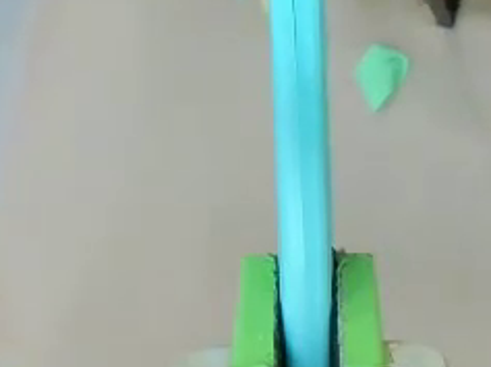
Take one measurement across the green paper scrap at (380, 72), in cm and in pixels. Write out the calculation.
Actual size ≈ 4.3 cm
Opposite edges: (364, 95), (397, 49)
Size in the image = √((397 − 364)² + (95 − 49)²) = 57 px
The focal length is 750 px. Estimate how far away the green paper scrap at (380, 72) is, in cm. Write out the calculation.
Distance = focal length × actual size / size in the image = 750 × 4.3 / 57 = 56.6 cm
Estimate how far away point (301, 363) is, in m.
0.122
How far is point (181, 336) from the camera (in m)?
0.606
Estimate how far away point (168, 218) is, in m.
0.621
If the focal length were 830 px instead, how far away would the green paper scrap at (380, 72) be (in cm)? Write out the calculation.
Distance = focal length × actual size / size in the image = 830 × 4.3 / 57 = 62.6 cm
